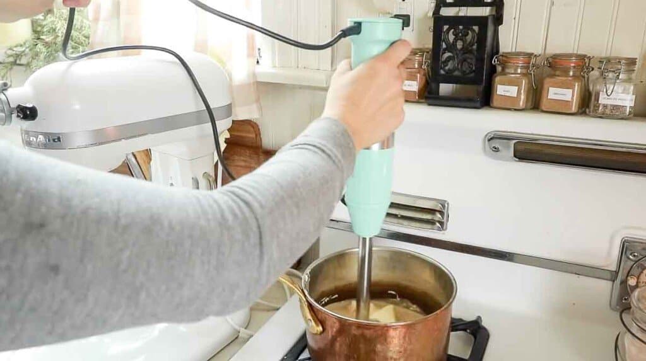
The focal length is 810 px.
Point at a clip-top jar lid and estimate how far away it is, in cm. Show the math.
Position in the image: (516, 58)
Opposite edges: (498, 58), (533, 58)
Apparent span = 533 - 498 = 35 px
Actual span: about 4.6 cm
Distance from the camera = focal length * actual span / apparent span = 810 * 4.6 / 35 = 106.5 cm
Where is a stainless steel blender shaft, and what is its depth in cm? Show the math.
Position in the image: (364, 278)
Opposite edges: (362, 319), (366, 237)
Apparent span = sqrt((366 - 362)^2 + (319 - 237)^2) = 82 px
Actual span: about 10.3 cm
Distance from the camera = focal length * actual span / apparent span = 810 * 10.3 / 82 = 101.7 cm
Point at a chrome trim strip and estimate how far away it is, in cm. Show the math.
Position in the image: (488, 252)
Opposite edges: (327, 223), (614, 276)
Apparent span = sqrt((614 - 327)^2 + (276 - 223)^2) = 292 px
Actual span: about 41.3 cm
Distance from the camera = focal length * actual span / apparent span = 810 * 41.3 / 292 = 114.6 cm
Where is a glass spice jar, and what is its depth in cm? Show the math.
Position in the image: (614, 88)
Opposite edges: (607, 117), (621, 57)
Apparent span = sqrt((621 - 607)^2 + (117 - 57)^2) = 62 px
Actual span: about 7.8 cm
Distance from the camera = focal length * actual span / apparent span = 810 * 7.8 / 62 = 101.9 cm
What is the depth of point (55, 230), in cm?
65.0
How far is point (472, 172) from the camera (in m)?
1.143
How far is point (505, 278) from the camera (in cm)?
116.5
